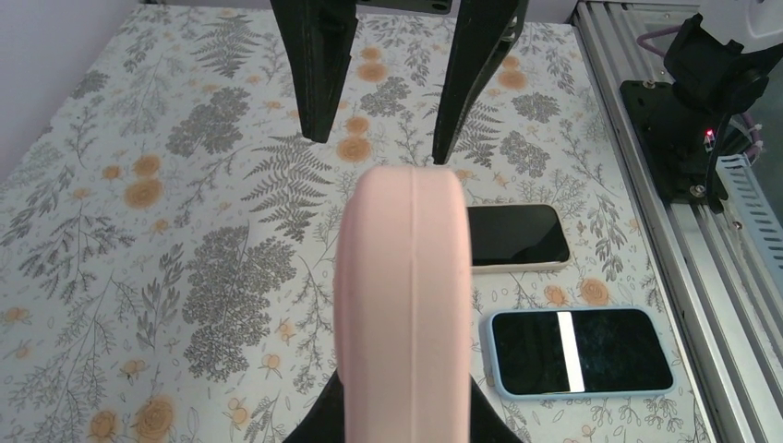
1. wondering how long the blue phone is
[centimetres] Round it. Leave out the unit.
15
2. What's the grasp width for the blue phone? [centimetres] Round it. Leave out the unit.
7
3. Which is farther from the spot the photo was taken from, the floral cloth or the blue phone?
floral cloth
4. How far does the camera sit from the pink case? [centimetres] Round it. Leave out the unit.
6
